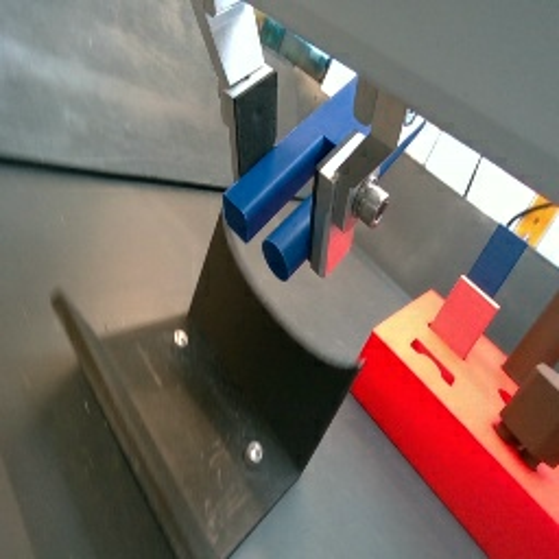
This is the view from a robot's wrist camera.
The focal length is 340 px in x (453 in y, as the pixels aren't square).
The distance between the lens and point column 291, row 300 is 36.5 centimetres.
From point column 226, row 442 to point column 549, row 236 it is 58.5 centimetres.
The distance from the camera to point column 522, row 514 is 23.4 centimetres.
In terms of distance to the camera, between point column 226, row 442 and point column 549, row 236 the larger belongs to point column 549, row 236.
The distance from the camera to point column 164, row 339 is 22.7 centimetres.
